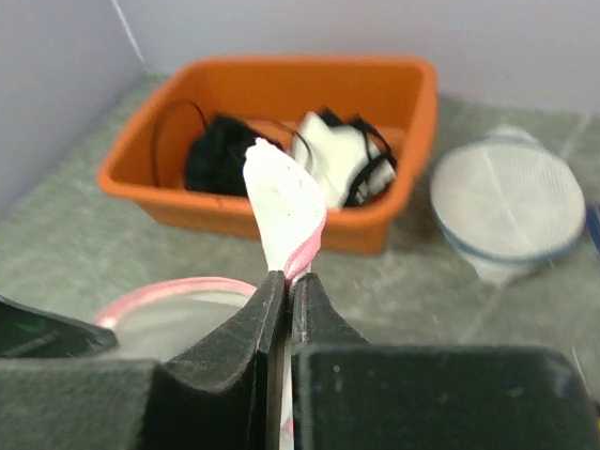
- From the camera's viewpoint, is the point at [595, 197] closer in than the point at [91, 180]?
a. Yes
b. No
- a
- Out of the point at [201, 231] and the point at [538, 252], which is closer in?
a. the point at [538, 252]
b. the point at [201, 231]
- a
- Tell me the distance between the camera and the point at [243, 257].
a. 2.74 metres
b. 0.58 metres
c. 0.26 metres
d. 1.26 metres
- b
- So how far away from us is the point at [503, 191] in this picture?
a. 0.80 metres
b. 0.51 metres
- b
